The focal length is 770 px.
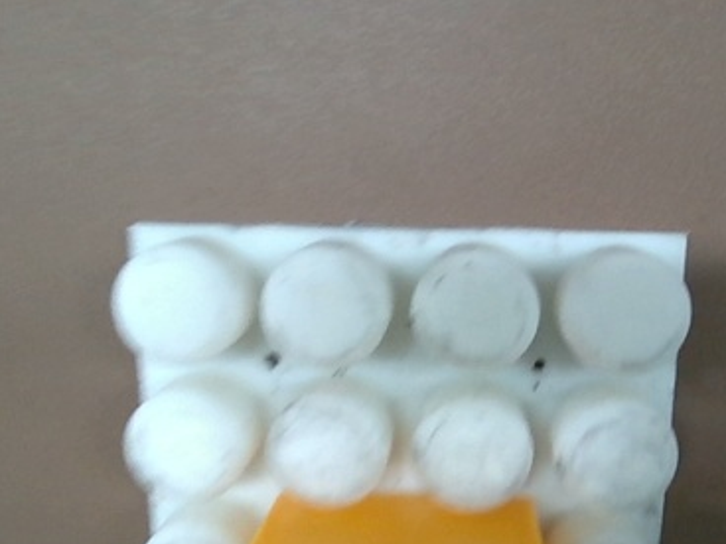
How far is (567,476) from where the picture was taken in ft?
0.53

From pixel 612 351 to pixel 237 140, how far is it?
98mm

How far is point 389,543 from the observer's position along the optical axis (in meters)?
0.15

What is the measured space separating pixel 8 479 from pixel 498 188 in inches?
5.82

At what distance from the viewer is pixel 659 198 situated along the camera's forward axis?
17.4 centimetres

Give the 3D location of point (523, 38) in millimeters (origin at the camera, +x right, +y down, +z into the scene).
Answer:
(36, -52, 174)

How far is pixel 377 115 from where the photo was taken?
0.18m

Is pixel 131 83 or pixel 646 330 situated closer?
pixel 646 330

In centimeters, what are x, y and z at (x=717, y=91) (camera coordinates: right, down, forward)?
(8.0, -4.1, 17.0)

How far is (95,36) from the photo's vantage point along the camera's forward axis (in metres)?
0.19

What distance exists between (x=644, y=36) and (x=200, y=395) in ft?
0.42

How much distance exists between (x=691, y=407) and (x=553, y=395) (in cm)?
4.0

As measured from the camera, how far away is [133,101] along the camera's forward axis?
187 mm

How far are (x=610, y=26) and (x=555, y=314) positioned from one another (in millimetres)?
65

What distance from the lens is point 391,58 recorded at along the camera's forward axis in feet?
0.58

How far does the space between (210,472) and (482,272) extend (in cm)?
7.7

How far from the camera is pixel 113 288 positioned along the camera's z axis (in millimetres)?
195

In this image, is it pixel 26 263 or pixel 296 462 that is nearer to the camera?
pixel 296 462

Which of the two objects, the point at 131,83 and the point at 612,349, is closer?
the point at 612,349

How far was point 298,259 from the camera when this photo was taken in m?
0.17

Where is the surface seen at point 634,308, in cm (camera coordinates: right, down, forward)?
(5.7, 0.8, 15.6)
